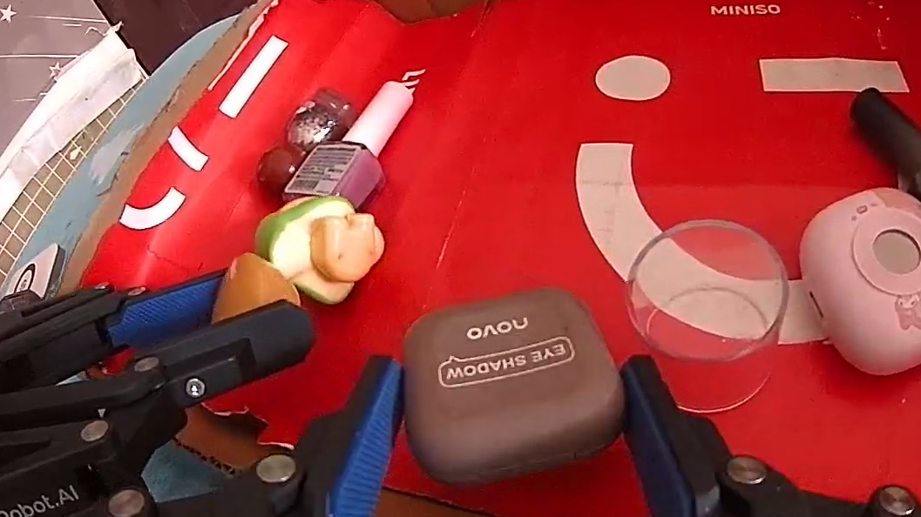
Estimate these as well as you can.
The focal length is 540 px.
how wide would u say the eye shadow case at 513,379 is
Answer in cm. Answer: About 4.7 cm.
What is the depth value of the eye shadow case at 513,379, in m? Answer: About 0.111 m.
